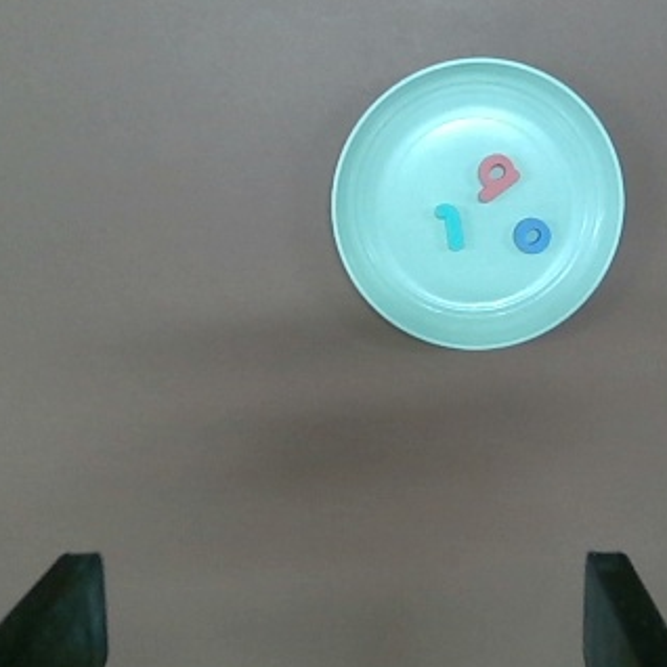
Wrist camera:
Query: Would you mind estimating how wide the green plate at pixel (472, 254) is?
[1] 0.277 m
[2] 0.196 m
[3] 0.391 m
[4] 0.139 m
Result: [2]
